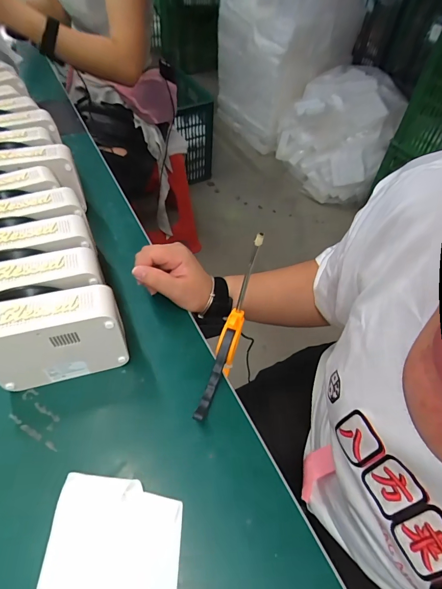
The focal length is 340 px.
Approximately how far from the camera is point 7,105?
0.539 metres

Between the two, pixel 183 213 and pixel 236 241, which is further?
pixel 236 241

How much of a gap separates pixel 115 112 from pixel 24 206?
0.693 metres

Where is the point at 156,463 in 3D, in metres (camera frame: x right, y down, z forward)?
(-0.061, 0.161, 0.324)

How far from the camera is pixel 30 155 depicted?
1.506ft

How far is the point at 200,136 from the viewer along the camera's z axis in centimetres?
161.2

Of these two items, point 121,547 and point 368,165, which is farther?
point 368,165

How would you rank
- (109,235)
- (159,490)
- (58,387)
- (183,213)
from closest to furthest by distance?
1. (159,490)
2. (58,387)
3. (109,235)
4. (183,213)

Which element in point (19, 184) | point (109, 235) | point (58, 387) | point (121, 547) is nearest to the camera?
point (121, 547)

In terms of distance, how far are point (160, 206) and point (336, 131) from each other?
878mm

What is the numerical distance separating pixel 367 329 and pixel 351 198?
1.461 meters

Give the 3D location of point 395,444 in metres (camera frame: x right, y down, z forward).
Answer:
(0.140, 0.121, 0.273)

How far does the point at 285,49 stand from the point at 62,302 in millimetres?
1650

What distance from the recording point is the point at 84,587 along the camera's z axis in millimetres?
263

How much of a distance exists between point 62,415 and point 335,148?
1.595 m

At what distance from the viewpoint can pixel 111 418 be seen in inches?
13.71

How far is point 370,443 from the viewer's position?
0.292 m

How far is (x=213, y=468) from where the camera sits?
1.060ft

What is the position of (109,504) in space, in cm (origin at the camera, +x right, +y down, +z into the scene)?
(-9.6, 18.2, 29.4)

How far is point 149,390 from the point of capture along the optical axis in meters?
0.365

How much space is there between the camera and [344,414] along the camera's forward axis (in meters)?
0.318

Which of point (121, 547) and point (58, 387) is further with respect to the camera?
point (58, 387)

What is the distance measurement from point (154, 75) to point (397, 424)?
101.3 centimetres
